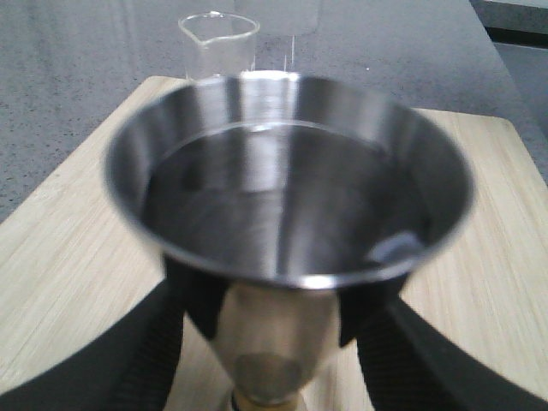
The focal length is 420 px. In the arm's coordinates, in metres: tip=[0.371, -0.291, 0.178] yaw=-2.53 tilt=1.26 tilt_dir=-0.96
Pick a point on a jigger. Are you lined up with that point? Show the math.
Jigger: at (288, 196)
Spot straight below the gripper: (273, 308)
Error right in the image ≈ 0.002 m
Error up in the image ≈ -0.004 m
Image right, in the arm's axes = (cos(yaw), sin(yaw)) = (cos(-2.53), sin(-2.53)) = (-0.819, -0.574)
Image up, in the arm's axes = (-sin(yaw), cos(yaw)) = (0.574, -0.819)
Move = error right · image right + error up · image up = 0.002 · (-0.819, -0.574) + (-0.004) · (0.574, -0.819) = (-0.004, 0.002) m
Target = tip + move = (0.371, -0.291) + (-0.004, 0.002) = (0.367, -0.289) m
Length of the move = √((-0.004)² + 0.002²) = 0.004 m
Lined up (within 0.02 m)? 0.004 < 0.02, so yes
